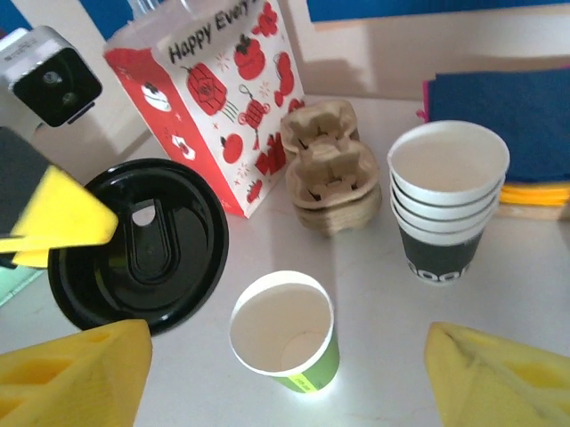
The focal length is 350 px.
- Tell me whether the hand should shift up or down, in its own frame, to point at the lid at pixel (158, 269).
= down
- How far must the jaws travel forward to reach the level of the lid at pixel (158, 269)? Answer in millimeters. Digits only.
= 75
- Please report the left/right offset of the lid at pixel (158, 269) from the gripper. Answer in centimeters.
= left by 6.5
